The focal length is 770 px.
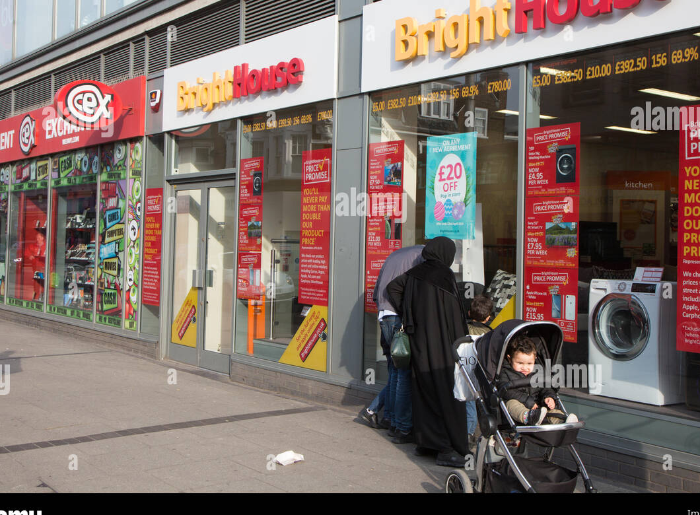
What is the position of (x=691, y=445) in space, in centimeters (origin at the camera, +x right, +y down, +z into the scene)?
(248, 137, 559)

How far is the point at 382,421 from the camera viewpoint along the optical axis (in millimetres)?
7619

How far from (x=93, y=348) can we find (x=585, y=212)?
9685 mm

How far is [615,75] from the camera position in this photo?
6.28 metres

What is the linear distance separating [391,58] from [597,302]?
3.53 metres

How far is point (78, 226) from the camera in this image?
49.2 ft

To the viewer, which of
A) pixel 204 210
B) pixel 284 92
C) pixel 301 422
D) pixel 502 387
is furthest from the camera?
pixel 204 210

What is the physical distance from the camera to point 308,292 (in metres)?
9.44

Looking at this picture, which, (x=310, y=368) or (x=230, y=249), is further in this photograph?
(x=230, y=249)

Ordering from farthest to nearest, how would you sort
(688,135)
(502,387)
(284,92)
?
(284,92)
(688,135)
(502,387)

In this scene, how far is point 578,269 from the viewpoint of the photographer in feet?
21.3

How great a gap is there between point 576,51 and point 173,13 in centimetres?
761

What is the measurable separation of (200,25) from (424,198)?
5.47 meters

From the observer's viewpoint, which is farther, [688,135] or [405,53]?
[405,53]

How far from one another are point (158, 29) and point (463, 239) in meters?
7.46

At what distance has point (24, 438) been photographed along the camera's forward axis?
710 cm

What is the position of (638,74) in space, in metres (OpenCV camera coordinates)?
(2.31, -1.46, 6.11)

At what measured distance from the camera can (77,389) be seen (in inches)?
373

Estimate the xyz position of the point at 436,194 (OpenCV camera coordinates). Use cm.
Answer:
(89, -64, 787)

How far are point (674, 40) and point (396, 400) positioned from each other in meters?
3.82

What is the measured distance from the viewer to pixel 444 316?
651cm

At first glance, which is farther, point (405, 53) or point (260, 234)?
point (260, 234)

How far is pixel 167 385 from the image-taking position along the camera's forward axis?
1008 cm
